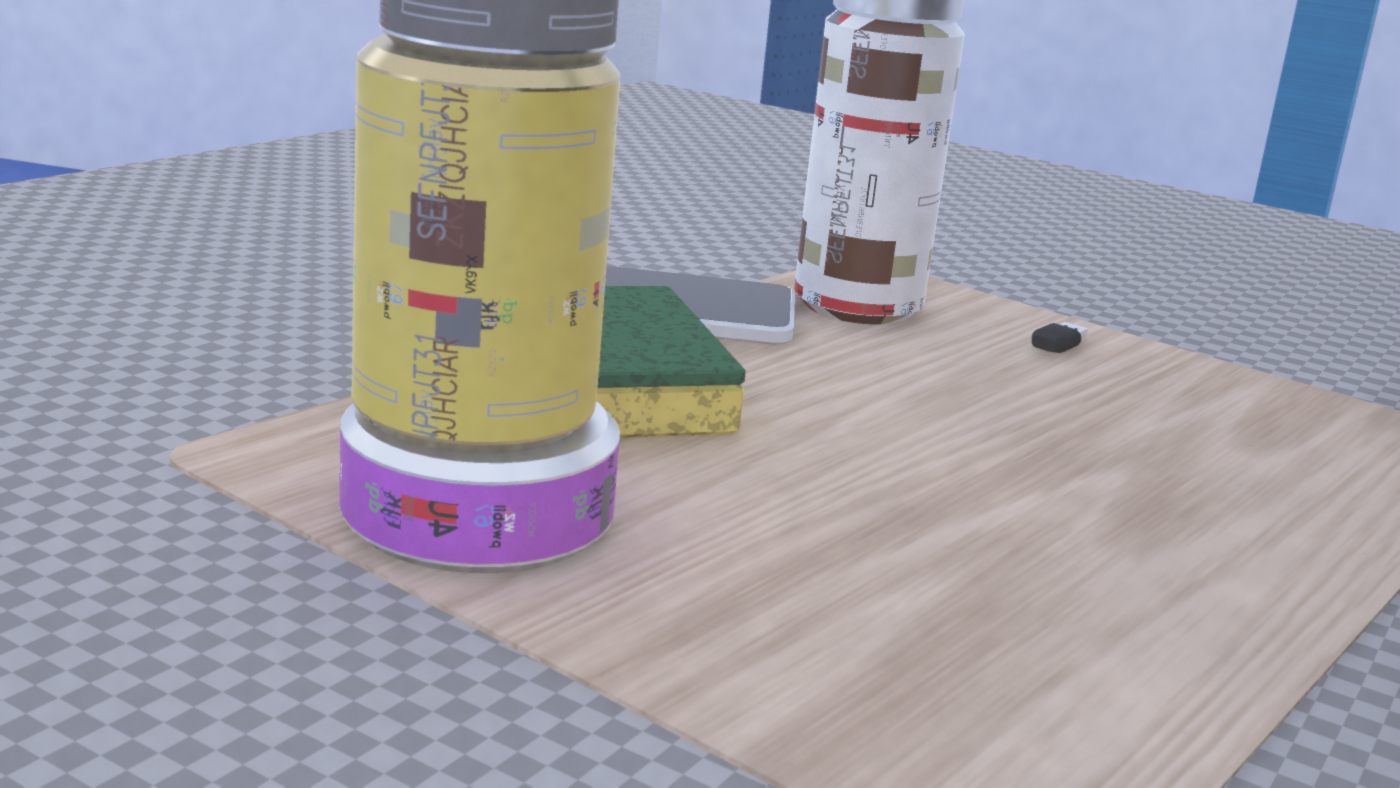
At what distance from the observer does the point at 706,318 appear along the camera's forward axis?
0.675 metres

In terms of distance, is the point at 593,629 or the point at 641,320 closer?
the point at 593,629

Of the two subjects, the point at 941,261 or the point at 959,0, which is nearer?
the point at 959,0

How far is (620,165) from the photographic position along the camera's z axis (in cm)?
98.6

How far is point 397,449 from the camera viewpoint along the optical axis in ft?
1.469

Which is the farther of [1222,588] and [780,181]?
[780,181]

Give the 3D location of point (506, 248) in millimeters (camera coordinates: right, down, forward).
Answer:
(-53, -40, 426)

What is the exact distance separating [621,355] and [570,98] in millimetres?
162

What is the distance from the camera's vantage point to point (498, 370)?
0.438 metres

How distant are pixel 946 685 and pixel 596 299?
0.485ft

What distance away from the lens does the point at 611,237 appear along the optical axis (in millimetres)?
823

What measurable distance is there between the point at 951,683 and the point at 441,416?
0.160m

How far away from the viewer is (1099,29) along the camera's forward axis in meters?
3.172

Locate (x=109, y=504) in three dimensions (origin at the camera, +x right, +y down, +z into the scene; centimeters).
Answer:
(-18.1, 3.4, 48.0)

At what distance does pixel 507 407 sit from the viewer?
0.443 metres

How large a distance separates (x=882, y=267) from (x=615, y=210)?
0.734ft

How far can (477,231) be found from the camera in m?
0.423
